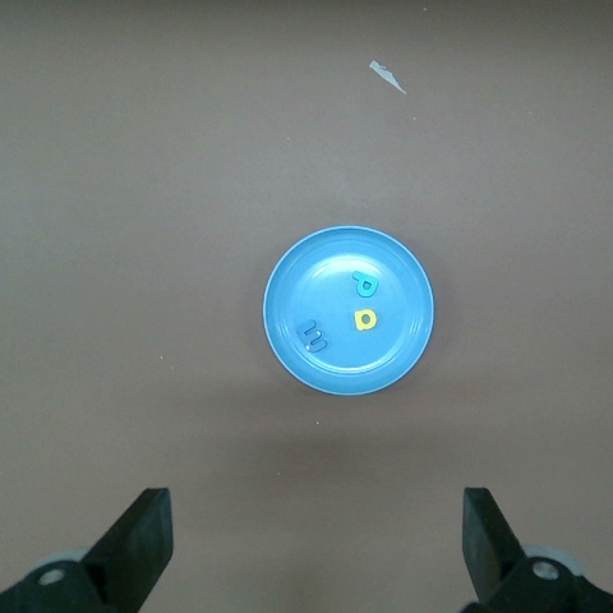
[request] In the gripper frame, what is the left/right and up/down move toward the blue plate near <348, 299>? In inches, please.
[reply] right 0.3; up 1.5
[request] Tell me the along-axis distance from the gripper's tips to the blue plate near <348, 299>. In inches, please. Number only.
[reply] 17.1
